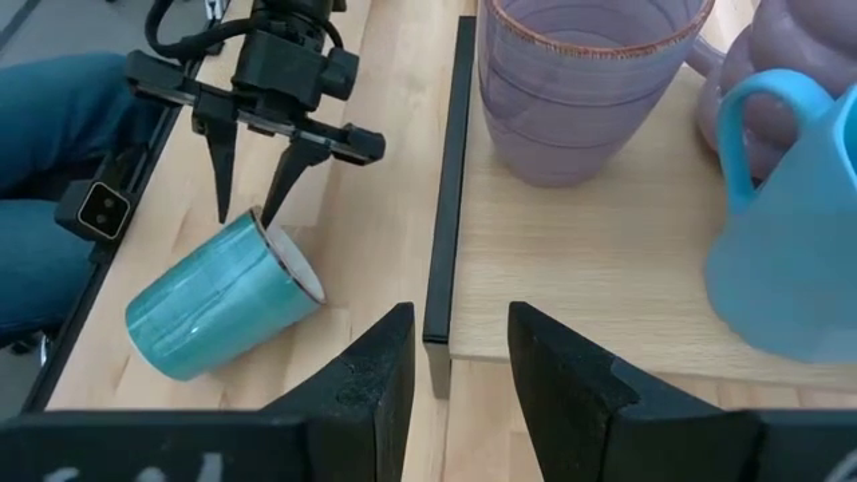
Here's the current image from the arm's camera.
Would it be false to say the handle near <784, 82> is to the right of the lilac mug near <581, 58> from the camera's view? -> no
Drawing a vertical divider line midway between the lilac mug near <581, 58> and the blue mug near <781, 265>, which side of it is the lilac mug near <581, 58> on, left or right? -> left
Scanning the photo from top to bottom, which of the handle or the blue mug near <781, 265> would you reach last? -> the blue mug
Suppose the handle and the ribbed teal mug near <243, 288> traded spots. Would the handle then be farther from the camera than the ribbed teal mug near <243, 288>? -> yes
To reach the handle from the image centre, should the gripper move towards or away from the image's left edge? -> away from
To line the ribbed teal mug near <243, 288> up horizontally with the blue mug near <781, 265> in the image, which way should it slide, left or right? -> right
